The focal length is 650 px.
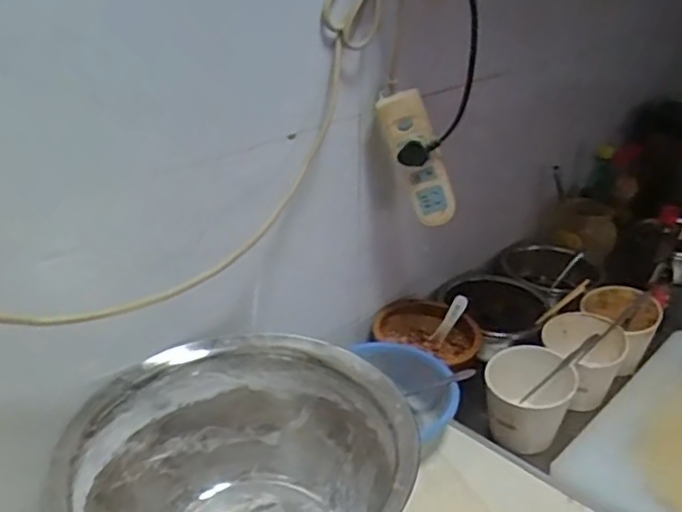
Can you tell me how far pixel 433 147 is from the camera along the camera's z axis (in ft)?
2.48

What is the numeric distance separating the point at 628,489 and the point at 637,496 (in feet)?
0.04

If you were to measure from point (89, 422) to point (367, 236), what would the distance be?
0.44 metres

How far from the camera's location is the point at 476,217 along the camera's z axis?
43.42 inches

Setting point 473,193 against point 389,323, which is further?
point 473,193

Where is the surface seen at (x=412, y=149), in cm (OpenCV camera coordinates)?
(8.3, -12.5, 75.6)

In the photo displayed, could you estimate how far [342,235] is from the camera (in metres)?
0.87

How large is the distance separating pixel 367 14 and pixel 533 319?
54.7 cm

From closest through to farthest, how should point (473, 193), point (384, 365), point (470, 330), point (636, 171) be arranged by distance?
1. point (384, 365)
2. point (470, 330)
3. point (473, 193)
4. point (636, 171)

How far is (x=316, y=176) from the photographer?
2.692 ft

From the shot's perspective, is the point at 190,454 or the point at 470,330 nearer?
the point at 190,454

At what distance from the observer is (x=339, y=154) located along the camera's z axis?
80.0 cm

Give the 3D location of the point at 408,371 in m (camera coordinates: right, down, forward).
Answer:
(0.086, 0.148, 0.824)

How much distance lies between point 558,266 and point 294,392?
0.64 m

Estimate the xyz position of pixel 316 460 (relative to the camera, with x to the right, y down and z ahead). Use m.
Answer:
(-0.028, 0.227, 0.718)

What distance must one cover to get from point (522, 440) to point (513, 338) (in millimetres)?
165

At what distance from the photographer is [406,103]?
0.75 m

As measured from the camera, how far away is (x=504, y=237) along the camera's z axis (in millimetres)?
1152

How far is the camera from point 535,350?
875 millimetres

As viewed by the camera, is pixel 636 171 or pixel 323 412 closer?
pixel 323 412

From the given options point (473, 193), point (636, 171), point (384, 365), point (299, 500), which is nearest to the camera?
point (299, 500)

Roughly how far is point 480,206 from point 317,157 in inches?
15.83

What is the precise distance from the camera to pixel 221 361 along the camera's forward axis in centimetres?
70.5
